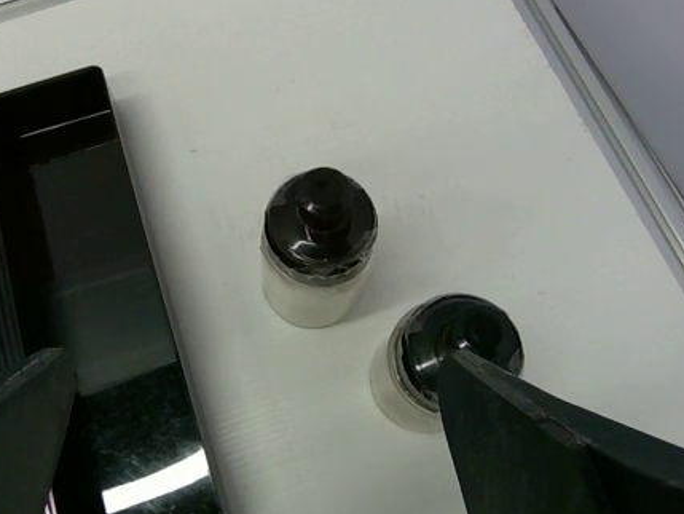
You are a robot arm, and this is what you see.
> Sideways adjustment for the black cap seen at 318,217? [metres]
Best guess: 0.030 metres to the right.
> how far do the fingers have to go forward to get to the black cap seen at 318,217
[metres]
0.130 metres forward.
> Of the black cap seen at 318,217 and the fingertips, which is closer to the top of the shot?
The black cap seen at 318,217 is closer to the top edge than the fingertips.
